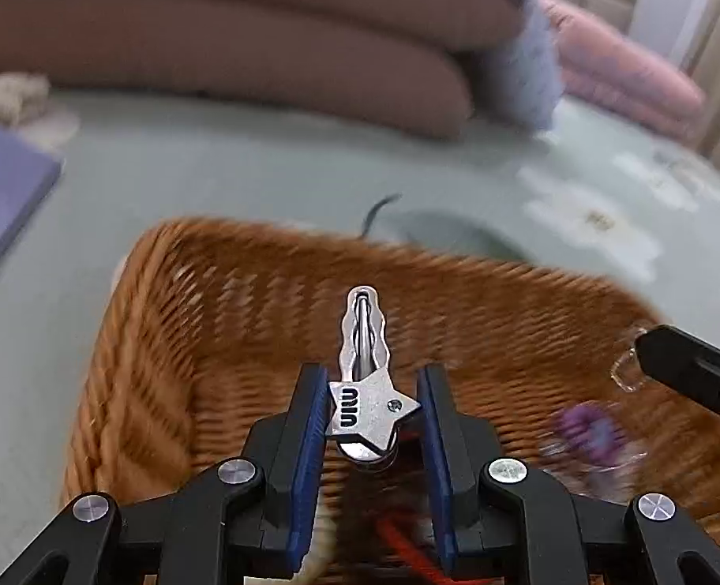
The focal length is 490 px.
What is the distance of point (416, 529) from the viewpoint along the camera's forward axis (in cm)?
14.9

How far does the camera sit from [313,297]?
0.224 metres

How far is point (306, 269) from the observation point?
0.218m

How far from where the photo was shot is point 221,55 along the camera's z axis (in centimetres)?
40.9

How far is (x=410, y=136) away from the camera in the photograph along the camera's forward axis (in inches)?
20.65

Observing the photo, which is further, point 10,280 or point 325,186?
point 325,186

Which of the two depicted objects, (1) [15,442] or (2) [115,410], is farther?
(1) [15,442]

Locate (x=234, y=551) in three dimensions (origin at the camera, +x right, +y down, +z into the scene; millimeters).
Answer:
(-20, 41, 67)

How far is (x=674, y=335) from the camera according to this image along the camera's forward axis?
5.86 inches

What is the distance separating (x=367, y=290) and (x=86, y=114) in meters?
0.371

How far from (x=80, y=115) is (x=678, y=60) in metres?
2.414

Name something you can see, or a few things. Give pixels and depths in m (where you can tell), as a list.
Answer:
- brown wicker basket (134, 335): 0.150 m
- red cord (418, 556)
- silver star-shaped hair clip (363, 382): 0.123 m

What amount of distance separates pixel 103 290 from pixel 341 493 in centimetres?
17.1

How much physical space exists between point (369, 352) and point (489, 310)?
13.4cm

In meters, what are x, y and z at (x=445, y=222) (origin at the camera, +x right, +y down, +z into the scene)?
(0.071, -0.058, 0.400)

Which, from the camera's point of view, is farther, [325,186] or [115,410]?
[325,186]

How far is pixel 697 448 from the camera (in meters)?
0.206

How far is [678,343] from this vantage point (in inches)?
5.75
